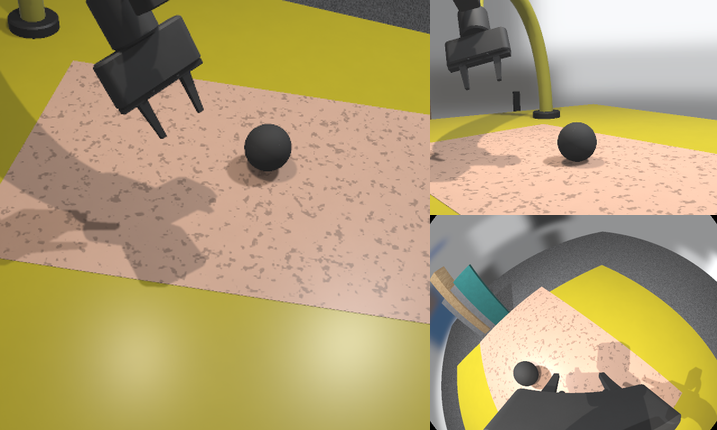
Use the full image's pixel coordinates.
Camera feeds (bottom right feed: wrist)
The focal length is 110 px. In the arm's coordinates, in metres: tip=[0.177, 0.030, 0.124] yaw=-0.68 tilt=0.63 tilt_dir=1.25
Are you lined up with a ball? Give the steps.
Ball: pixel (526, 373)
Going straight down, the gripper lands at: (589, 381)
Offset right in the image: about -0.133 m
Offset up in the image: about 0.009 m
Image right, in the arm's axes = (cos(yaw), sin(yaw)) = (cos(-0.68), sin(-0.68)) = (0.778, -0.629)
Image up, in the arm's axes = (-sin(yaw), cos(yaw)) = (0.629, 0.778)
Move = offset right * image right + offset up * image up = -0.133 * (0.778, -0.629) + 0.009 * (0.629, 0.778) = (-0.098, 0.091) m
Goal = tip + move = (0.177, 0.030) + (-0.098, 0.091) = (0.079, 0.121) m
Distance to move = sqrt((-0.098)^2 + 0.091^2) = 0.134 m
Lined up (within 0.02 m)? 0.134 >= 0.02, so no
